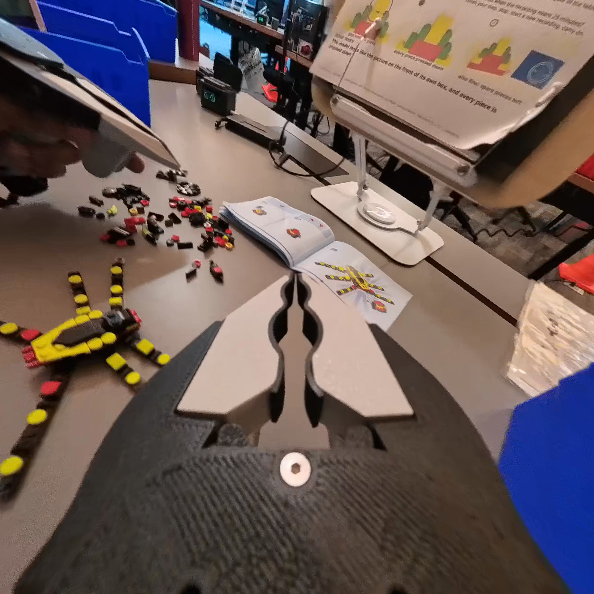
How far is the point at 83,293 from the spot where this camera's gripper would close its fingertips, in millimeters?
187

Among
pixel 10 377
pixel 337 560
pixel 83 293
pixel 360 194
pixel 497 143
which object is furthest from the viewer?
pixel 360 194

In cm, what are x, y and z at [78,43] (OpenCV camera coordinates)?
(-29.2, -33.8, 33.3)

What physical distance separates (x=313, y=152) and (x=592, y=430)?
2.086ft

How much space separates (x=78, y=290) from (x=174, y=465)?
0.226 metres

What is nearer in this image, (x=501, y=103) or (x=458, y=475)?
(x=458, y=475)

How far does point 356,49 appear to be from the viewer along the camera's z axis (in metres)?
0.307

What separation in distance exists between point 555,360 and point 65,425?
49.7cm

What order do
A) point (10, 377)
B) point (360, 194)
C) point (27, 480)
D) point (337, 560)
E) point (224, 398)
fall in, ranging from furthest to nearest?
point (360, 194) → point (10, 377) → point (27, 480) → point (224, 398) → point (337, 560)

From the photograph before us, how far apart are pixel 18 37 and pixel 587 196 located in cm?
180.0

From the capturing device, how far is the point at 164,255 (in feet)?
0.871

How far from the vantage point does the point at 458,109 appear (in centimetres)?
26.7

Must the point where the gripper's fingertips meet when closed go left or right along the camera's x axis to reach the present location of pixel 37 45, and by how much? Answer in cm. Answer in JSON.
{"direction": "left", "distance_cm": 21.1}

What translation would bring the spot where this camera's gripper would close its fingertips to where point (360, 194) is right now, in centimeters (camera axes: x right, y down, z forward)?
(12.3, -18.5, 33.1)

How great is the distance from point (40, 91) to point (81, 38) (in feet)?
1.584

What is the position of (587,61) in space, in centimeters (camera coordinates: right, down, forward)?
(25.5, -20.6, 21.9)

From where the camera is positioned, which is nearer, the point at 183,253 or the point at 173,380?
the point at 173,380

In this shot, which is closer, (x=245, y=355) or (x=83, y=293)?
(x=245, y=355)

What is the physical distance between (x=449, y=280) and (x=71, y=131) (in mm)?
469

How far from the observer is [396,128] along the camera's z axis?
12.25 inches

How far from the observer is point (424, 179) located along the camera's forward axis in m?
1.834

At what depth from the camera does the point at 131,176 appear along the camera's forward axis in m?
0.341

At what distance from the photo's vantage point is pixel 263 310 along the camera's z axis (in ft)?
0.332

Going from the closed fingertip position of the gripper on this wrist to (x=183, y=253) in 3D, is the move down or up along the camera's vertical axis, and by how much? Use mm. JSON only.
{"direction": "up", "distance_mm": 33}

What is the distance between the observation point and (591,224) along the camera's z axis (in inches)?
45.52

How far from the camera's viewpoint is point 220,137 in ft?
1.679

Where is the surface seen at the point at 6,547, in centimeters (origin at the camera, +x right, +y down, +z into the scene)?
(-13.8, 11.9, 11.9)
